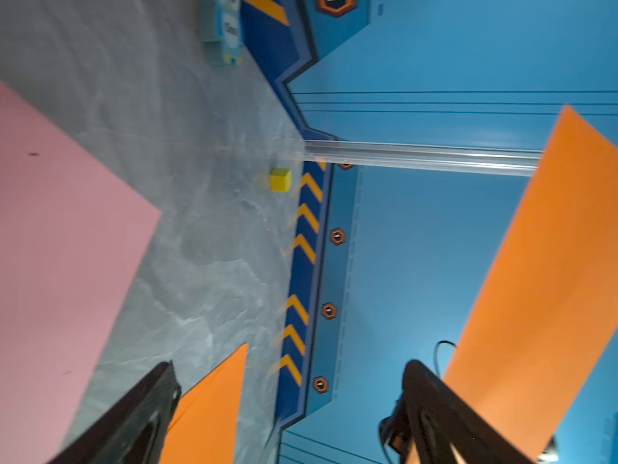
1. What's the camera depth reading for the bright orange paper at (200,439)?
Maybe 319 mm.
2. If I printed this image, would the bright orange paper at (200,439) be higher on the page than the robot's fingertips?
No.
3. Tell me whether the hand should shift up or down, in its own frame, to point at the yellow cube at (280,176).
The gripper should go down.
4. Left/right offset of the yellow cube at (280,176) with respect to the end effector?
Roughly 19 mm left.
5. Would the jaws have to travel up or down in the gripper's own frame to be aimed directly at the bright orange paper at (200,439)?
Go down.
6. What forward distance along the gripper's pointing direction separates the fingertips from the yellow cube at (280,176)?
The yellow cube at (280,176): 367 mm.
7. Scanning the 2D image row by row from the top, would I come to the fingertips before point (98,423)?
Yes.
